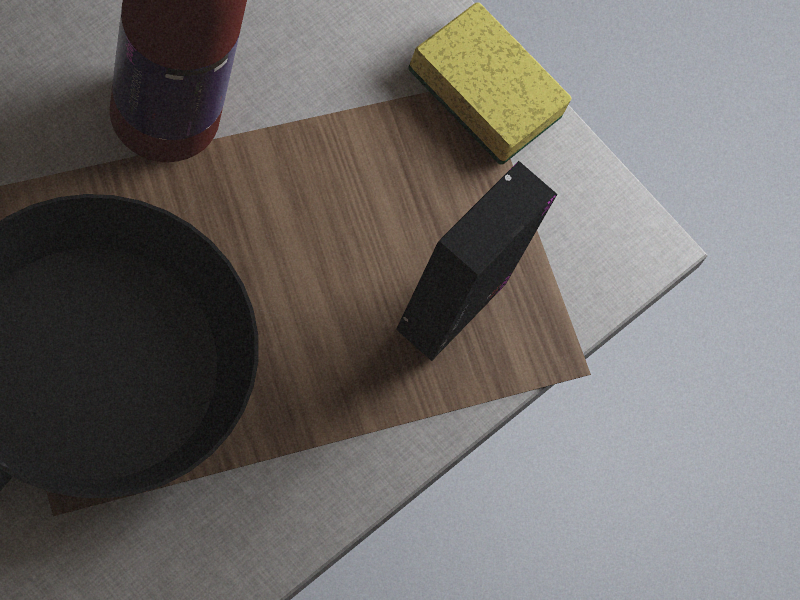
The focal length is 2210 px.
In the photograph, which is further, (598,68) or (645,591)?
(598,68)

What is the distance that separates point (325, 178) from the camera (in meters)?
1.76

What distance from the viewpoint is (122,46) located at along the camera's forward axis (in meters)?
1.63

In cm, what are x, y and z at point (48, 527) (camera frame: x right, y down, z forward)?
(-25.7, 16.6, 161.8)

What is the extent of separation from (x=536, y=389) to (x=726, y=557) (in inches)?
29.52

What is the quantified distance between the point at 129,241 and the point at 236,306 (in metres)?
0.10

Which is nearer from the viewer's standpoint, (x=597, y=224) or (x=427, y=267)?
(x=427, y=267)

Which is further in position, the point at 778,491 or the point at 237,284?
the point at 778,491

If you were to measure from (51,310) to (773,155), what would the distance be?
46.39 inches

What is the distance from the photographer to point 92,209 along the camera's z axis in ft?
5.51

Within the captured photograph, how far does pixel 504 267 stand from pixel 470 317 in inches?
2.88

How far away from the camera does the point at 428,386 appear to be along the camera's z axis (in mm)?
1711

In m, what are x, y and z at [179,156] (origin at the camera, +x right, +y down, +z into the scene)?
(-0.173, -0.113, 1.738)

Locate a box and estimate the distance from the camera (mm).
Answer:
(475,260), 1566 mm

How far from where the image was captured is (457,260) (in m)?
1.57

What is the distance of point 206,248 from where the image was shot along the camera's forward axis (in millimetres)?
1678

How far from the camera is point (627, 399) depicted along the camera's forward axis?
96.59 inches

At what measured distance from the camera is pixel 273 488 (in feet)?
5.45
